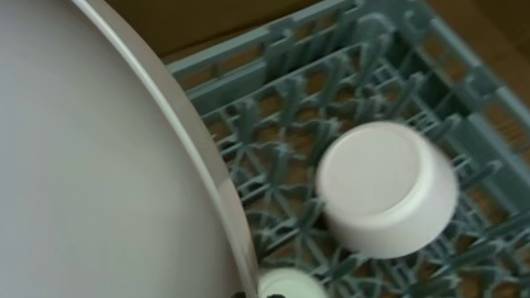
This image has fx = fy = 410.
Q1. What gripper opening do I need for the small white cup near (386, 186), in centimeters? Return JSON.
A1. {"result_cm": 10.5}

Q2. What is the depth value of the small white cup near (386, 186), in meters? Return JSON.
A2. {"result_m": 0.321}

